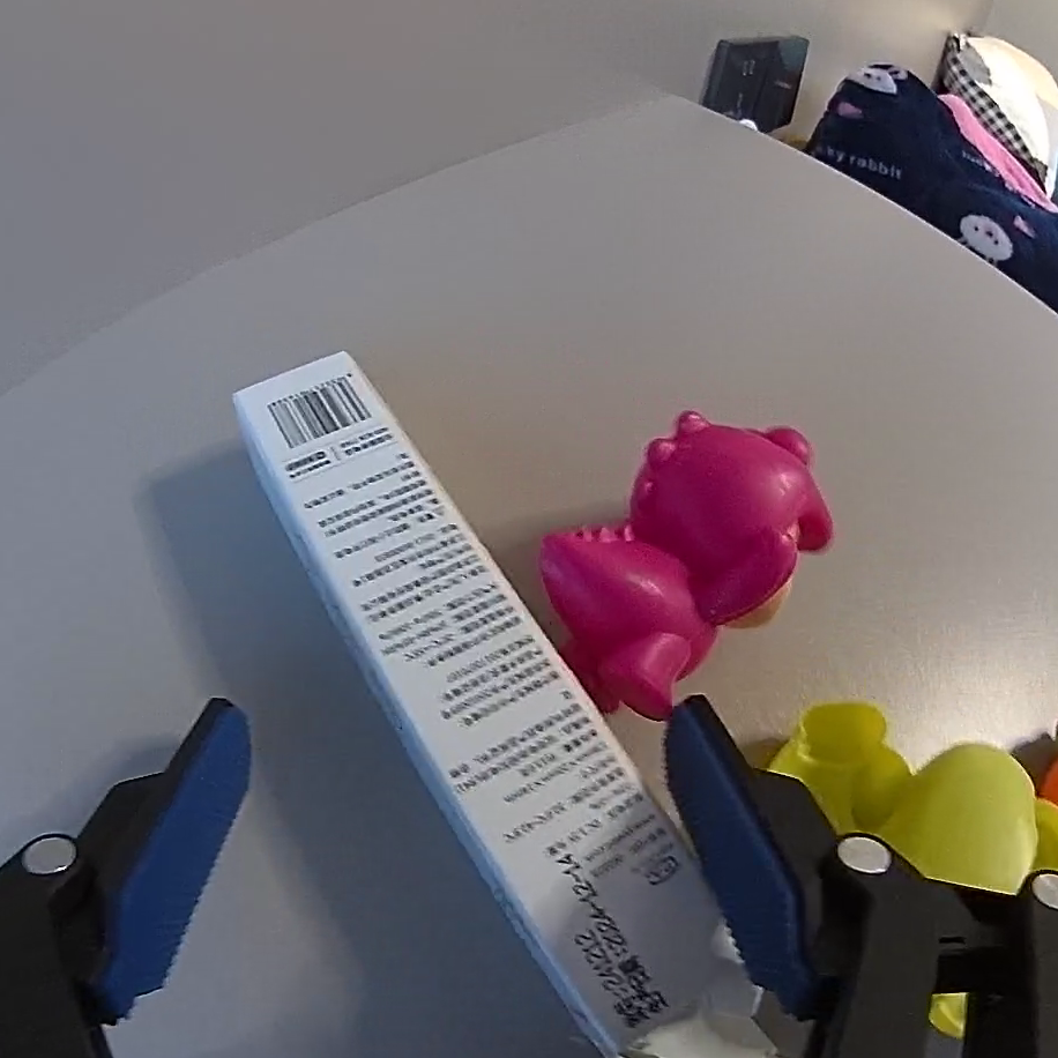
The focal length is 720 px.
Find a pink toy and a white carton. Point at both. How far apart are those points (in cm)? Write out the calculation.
Pink toy: pixel (723, 503), depth: about 12.4 cm
White carton: pixel (595, 878), depth: about 9.4 cm
Difference across the image: about 6.3 cm
Depth difference = 12.4 - 9.4 = 3.0 cm
Distance = sqrt(difference across the image^2 + depth difference^2) = sqrt(6.3^2 + 3.0^2) = 7.0 cm
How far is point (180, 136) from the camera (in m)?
0.17
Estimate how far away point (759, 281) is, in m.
0.23
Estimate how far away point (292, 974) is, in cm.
10.3
